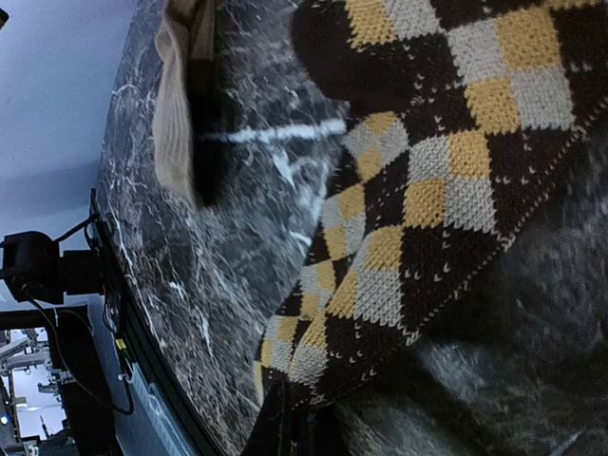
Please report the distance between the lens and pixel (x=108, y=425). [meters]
0.526 m

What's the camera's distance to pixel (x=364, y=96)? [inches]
3.5 in

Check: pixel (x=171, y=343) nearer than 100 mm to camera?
no

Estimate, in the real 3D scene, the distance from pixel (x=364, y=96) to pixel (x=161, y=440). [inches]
15.2 in

